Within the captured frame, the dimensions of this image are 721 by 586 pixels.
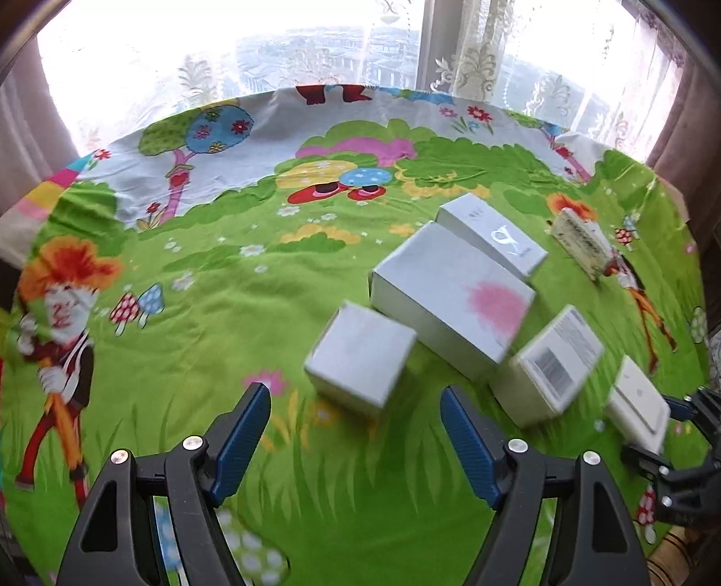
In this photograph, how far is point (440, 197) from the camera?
0.265m

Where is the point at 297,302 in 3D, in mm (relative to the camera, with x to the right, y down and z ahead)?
(-42, 6, 188)

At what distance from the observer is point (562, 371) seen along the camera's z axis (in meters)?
0.120

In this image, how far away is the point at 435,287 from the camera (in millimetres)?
155

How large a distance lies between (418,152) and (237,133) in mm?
242

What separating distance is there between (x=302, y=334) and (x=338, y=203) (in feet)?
0.446

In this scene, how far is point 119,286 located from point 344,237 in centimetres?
21.6

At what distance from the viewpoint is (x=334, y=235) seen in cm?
22.7

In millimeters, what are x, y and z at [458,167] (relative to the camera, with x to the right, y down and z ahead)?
(120, -155, 306)

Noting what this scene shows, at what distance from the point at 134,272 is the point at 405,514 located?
288mm

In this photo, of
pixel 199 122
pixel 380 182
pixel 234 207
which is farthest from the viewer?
pixel 199 122

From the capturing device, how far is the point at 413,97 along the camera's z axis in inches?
13.82

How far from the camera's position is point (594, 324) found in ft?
0.614

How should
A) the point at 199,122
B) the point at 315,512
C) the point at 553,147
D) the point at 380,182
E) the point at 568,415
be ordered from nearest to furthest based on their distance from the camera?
the point at 315,512
the point at 568,415
the point at 380,182
the point at 199,122
the point at 553,147

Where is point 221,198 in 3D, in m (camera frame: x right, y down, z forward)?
(-0.145, -0.102, 0.260)

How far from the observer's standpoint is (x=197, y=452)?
0.199ft

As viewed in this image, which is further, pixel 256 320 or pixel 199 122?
pixel 199 122

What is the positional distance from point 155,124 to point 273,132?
0.197m

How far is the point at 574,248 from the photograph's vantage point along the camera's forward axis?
224 millimetres

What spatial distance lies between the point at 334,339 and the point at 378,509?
0.311 feet

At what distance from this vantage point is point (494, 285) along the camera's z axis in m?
0.159

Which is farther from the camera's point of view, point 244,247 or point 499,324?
point 244,247
